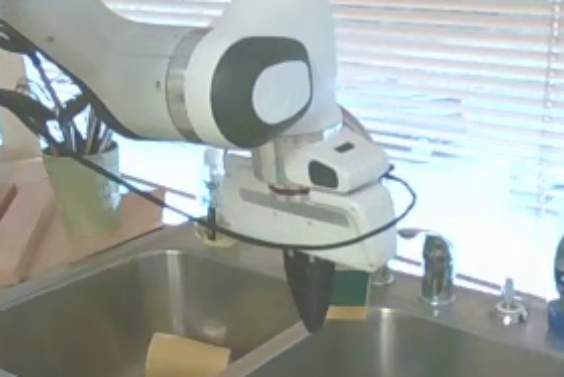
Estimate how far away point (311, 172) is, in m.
0.696
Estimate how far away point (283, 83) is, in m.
0.625
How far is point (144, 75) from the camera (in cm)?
62.9
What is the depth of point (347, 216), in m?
0.711
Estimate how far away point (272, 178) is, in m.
0.720
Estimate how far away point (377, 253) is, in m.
0.715
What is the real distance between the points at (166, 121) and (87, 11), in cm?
9.9
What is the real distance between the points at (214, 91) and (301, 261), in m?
0.238
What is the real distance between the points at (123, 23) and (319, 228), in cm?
24.3
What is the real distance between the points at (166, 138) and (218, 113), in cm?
8.0
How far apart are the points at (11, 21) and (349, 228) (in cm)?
31.5
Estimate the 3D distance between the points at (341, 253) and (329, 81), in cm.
15.4
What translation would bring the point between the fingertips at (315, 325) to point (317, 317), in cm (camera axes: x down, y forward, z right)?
-0.9, -2.0, 0.3
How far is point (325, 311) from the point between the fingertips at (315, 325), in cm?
2.3
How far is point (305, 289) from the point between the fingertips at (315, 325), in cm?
4.7
